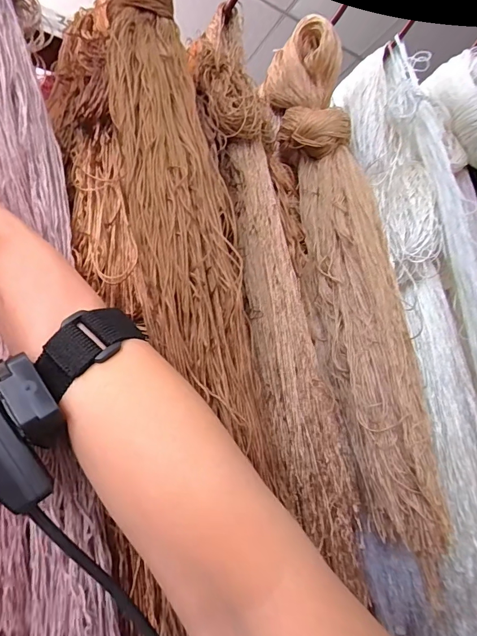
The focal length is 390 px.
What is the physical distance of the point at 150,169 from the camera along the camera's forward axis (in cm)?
22.8

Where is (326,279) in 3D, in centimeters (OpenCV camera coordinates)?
(8.5, -3.7, 37.8)

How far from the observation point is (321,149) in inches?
15.10

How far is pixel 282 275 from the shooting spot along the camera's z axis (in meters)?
0.31

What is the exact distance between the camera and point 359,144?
0.44 meters

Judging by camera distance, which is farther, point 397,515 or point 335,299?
point 335,299

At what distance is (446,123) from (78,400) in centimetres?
48.6

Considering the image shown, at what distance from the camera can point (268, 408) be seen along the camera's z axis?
29.3 centimetres

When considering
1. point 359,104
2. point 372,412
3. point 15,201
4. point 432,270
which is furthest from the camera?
point 359,104

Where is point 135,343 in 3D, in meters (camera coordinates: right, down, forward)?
(-0.051, 0.012, 0.193)

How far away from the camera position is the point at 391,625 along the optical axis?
15.06 inches

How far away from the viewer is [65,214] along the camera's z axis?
9.33 inches

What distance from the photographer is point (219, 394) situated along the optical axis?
22.6 cm

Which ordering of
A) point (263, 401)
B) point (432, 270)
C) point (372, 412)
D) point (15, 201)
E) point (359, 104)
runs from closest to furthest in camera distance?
point (15, 201)
point (263, 401)
point (372, 412)
point (432, 270)
point (359, 104)

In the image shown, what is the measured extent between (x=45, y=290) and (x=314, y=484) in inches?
8.68

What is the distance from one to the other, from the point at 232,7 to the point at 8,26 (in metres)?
0.21

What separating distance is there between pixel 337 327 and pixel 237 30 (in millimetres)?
288

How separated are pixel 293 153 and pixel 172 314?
27.4 cm

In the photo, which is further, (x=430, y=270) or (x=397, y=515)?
(x=430, y=270)

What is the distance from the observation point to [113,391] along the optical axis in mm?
173

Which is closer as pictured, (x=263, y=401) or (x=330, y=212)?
(x=263, y=401)

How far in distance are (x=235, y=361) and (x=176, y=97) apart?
0.17 meters

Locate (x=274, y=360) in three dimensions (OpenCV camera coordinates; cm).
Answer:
(2.8, 3.3, 29.9)
